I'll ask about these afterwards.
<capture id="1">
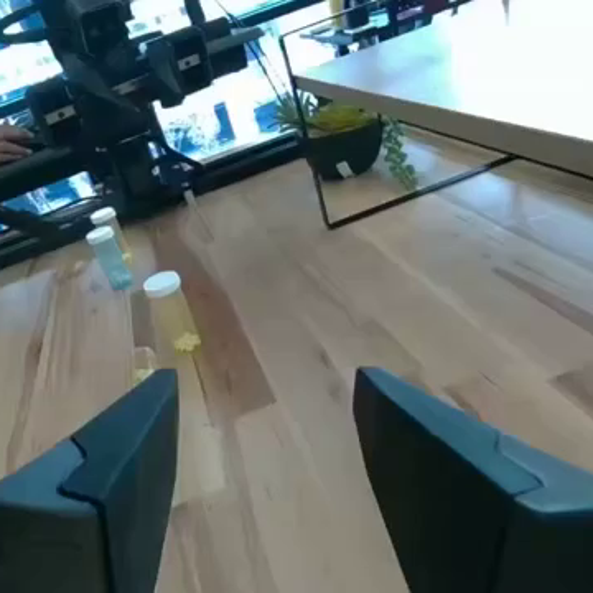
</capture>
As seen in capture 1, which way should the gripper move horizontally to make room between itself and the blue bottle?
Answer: right
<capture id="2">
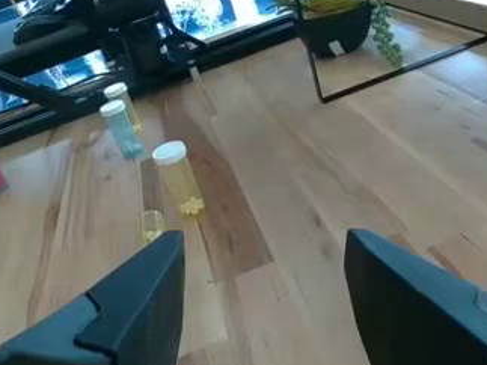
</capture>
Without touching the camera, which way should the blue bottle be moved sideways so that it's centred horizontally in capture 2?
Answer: right
